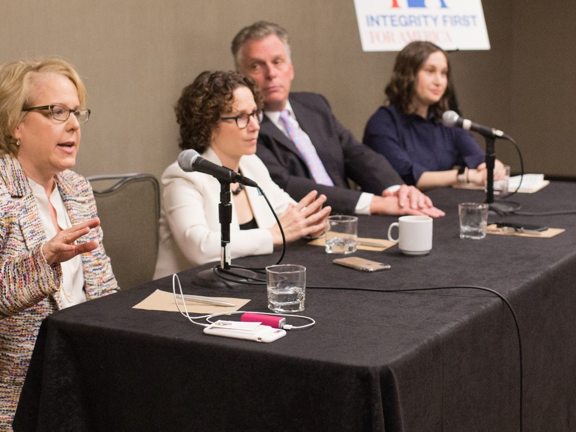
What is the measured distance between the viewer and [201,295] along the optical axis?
7.07 ft

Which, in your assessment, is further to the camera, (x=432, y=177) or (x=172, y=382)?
(x=432, y=177)

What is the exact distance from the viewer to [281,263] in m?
2.46

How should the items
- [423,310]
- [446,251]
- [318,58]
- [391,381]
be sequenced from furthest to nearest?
[318,58] → [446,251] → [423,310] → [391,381]

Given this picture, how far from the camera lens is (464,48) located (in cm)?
453

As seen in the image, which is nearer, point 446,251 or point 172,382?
point 172,382

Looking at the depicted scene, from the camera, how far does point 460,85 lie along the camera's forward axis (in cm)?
718

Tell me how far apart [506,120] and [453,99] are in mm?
4066

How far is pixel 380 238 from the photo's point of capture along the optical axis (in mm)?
2761

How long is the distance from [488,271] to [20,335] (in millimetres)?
1088

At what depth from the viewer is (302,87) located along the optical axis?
17.2 feet

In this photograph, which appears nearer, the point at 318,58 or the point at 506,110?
the point at 318,58

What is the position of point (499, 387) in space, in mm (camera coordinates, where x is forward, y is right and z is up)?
(2053, 450, -366)

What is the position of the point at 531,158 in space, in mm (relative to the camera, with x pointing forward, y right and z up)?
(8200, 2082, 492)

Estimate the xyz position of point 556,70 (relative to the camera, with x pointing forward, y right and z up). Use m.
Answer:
(7.97, 2.23, 1.21)

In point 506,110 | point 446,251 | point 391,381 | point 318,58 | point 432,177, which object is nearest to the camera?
point 391,381

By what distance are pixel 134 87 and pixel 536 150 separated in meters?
4.90

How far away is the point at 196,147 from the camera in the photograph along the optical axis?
111 inches

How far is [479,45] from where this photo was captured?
4584 mm

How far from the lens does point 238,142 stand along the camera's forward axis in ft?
9.10

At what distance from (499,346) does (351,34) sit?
3861 mm

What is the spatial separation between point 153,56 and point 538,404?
2.51 metres

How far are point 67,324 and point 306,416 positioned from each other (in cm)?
55
